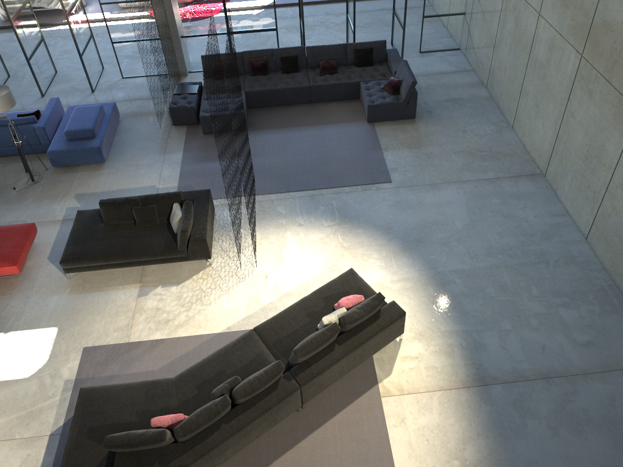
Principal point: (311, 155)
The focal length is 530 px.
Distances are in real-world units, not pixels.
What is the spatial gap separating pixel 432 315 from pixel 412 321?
28cm

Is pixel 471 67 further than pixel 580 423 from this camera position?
Yes

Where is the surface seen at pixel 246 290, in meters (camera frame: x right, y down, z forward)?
(-0.90, 1.88, 7.39)

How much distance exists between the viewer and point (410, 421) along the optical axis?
233 inches

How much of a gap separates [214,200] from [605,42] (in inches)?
243

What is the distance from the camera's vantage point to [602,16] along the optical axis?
6.94 meters

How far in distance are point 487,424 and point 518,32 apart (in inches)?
254

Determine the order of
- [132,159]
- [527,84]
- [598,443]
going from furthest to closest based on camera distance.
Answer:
[132,159], [527,84], [598,443]

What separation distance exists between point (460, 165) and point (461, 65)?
3522mm

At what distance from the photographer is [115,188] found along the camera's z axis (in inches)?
362

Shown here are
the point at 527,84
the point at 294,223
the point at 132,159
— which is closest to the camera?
the point at 294,223

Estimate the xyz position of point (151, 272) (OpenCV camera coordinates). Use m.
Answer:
(-2.32, 1.69, 7.72)

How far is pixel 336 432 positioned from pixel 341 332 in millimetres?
1054

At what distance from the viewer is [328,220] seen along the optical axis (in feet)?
27.5

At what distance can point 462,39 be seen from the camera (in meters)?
12.3

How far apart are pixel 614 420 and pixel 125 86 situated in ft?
34.5

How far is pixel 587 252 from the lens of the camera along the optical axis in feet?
25.1

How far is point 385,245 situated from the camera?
312 inches

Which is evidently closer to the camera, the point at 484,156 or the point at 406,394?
the point at 406,394

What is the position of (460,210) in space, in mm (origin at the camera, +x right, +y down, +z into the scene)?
(2346, 860, 8418)

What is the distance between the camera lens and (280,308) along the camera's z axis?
7.15 meters

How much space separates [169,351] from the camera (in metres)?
6.71

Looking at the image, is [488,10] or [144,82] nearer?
[488,10]
